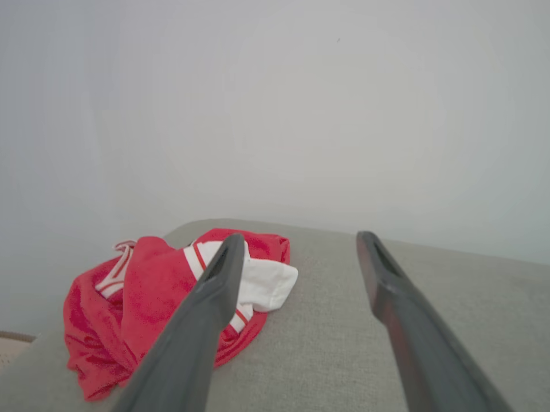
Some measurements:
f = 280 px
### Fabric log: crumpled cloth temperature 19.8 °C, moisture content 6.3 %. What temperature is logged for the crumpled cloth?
19.8 °C

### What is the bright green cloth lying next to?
The cloth is red and white, not green; it lies by the left gripper finger

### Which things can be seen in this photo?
A crumpled cloth, two gripper fingers, a grey surface and a pale wall

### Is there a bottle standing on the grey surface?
No

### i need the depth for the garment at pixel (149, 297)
247 mm

